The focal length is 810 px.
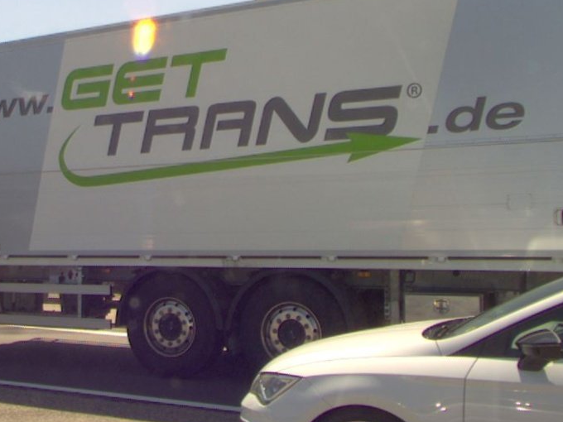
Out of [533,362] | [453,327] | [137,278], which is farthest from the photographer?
[137,278]

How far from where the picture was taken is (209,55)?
26.8ft

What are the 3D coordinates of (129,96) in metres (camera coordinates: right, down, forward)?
(-1.59, -1.16, 8.45)

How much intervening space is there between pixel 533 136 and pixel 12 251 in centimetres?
542

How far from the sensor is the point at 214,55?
8.16 m

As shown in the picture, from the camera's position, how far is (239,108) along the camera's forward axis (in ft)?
26.4

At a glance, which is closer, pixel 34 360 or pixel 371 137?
pixel 371 137

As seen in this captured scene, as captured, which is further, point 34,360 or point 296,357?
point 34,360

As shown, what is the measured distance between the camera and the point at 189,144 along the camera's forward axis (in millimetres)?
8219

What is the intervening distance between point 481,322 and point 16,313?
6.67 meters

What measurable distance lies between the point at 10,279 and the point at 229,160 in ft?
11.5

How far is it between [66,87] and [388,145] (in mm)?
3553

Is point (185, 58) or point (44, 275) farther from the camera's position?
point (44, 275)

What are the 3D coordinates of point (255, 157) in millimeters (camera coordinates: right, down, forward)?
(-275, -494, 7985)

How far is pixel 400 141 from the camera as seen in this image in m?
7.54

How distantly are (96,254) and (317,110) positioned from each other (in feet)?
9.02

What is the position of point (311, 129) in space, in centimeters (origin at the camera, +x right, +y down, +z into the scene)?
(25, -73, 780)

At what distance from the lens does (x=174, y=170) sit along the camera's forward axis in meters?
8.26

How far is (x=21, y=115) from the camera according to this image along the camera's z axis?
8615mm

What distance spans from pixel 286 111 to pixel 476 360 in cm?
433

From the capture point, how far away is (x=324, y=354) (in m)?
4.41

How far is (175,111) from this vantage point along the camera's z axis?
27.1 ft

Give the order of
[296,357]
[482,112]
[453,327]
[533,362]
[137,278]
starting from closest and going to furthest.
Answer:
1. [533,362]
2. [296,357]
3. [453,327]
4. [482,112]
5. [137,278]
